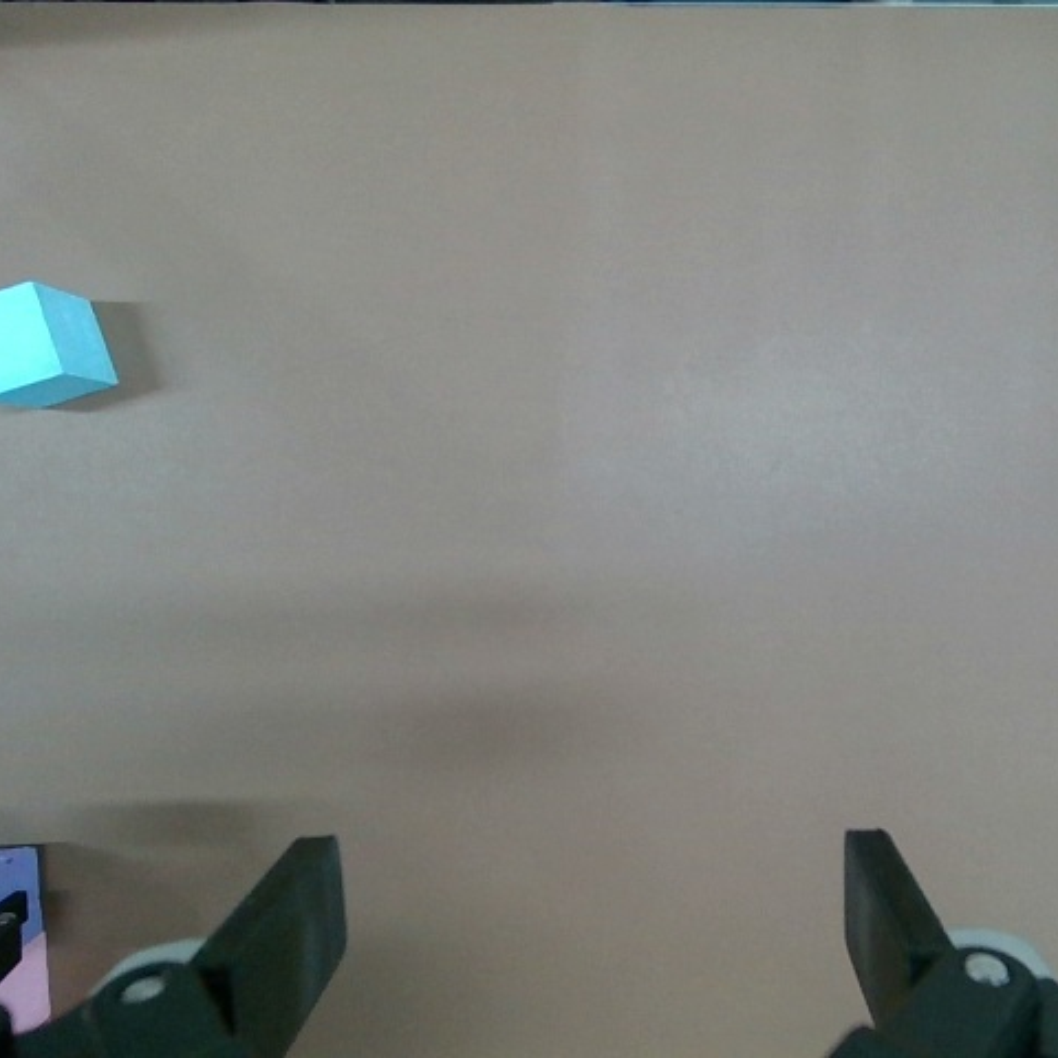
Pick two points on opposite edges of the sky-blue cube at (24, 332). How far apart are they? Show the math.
Real size ≈ 7.8 cm
Endpoints: (10, 288), (49, 405)
Size in the image = √((49 - 10)² + (405 - 288)²) = 123 px
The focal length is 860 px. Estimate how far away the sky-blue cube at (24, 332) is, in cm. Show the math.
Depth = focal length · real size / size in the image = 860 · 7.8 / 123 = 54.5 cm
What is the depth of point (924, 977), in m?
0.11
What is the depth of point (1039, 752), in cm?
61.5
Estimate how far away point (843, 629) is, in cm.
60.8
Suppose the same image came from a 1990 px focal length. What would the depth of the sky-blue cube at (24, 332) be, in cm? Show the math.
Depth = focal length · real size / size in the image = 1990 · 7.8 / 123 = 126.2 cm
